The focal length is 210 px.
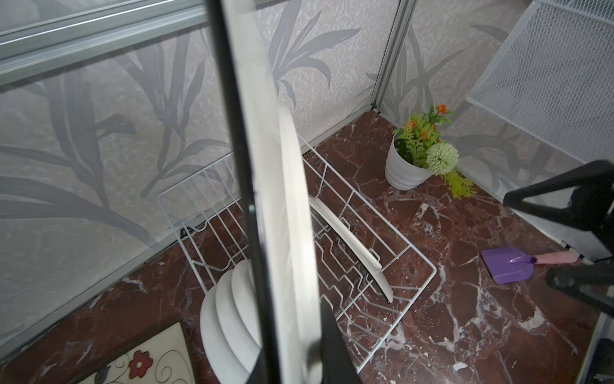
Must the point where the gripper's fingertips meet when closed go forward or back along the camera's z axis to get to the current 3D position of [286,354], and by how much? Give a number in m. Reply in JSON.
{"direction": "back", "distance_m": 0.040}

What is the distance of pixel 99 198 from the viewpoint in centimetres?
37.4

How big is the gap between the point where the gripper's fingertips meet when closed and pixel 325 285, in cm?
39.9

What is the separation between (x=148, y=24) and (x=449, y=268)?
0.666 m

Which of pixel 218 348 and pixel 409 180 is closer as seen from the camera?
pixel 218 348

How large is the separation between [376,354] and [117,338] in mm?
498

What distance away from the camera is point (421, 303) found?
45.6 centimetres

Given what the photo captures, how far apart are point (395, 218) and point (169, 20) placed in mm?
556

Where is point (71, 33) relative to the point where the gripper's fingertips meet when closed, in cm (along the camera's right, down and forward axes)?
(-23.5, -19.9, 12.2)

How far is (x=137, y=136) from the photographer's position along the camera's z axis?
0.354m

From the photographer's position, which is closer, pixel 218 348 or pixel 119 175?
pixel 218 348

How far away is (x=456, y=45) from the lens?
0.550m

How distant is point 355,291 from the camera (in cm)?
46.3

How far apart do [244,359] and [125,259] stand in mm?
415

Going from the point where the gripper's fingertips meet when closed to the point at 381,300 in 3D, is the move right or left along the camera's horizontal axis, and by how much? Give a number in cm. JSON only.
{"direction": "right", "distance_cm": 16.2}

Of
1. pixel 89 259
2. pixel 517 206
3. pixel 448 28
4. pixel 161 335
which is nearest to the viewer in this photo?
pixel 517 206

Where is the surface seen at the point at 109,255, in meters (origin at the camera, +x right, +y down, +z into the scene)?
(-0.419, 0.129, 0.458)

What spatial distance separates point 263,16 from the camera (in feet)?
1.215

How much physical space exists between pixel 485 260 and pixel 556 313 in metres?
0.150

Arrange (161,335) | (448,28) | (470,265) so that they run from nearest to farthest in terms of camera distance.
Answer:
(161,335), (470,265), (448,28)

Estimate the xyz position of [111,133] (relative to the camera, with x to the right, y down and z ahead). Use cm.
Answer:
(-29.6, -8.2, 32.7)

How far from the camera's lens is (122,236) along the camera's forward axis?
1.477 ft

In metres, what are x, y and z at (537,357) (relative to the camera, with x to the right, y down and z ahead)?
(0.445, 0.298, 0.413)

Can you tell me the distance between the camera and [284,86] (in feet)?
1.635

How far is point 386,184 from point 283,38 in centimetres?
42.0

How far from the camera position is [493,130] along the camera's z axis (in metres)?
0.582
